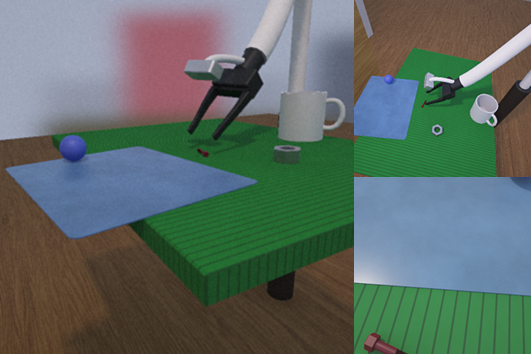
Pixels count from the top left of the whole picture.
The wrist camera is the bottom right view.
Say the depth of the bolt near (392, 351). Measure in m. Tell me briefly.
It's 0.108 m away.
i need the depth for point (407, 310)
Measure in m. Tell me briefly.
Somewhere near 0.129 m.
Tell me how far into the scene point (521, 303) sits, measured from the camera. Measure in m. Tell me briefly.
It's about 0.138 m away.
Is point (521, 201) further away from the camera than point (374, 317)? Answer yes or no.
yes
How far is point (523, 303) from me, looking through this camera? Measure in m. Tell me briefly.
About 0.139 m.
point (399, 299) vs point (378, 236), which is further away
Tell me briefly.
Point (378, 236) is the more distant one.
